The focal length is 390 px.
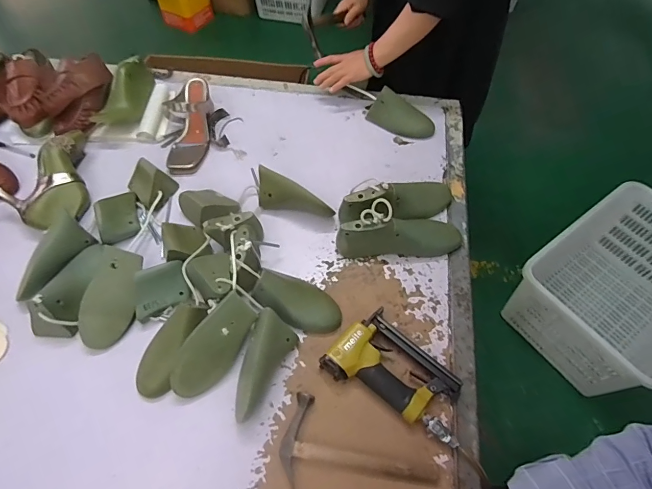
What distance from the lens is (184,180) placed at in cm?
87.4

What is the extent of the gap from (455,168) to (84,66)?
900mm

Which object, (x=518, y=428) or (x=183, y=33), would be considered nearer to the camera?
(x=518, y=428)

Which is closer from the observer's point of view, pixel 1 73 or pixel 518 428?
pixel 1 73

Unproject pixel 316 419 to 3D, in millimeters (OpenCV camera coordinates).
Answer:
(-15, 269, 600)

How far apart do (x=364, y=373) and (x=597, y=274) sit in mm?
1429

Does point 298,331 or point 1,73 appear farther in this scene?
point 1,73

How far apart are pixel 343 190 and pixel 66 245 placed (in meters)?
0.557

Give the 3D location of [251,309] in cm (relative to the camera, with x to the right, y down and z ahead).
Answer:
(-12.4, 10.8, 65.6)

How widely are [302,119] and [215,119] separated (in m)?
0.212

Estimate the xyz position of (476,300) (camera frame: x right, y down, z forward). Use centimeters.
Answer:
(59.5, 22.2, 153.6)

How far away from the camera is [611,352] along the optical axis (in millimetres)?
1059

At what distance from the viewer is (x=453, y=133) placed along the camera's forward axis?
3.128 feet

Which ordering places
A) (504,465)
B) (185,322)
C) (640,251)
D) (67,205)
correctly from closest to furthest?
(185,322), (67,205), (504,465), (640,251)

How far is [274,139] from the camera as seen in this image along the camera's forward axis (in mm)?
946

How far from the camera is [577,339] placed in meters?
1.142

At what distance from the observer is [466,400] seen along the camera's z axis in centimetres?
61.9

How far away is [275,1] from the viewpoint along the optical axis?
2.427 m

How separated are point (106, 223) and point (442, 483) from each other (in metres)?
0.726

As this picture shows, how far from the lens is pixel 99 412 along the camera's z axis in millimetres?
632

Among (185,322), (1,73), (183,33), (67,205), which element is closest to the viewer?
(185,322)

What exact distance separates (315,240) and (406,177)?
262 mm

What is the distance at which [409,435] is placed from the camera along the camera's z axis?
0.589 m
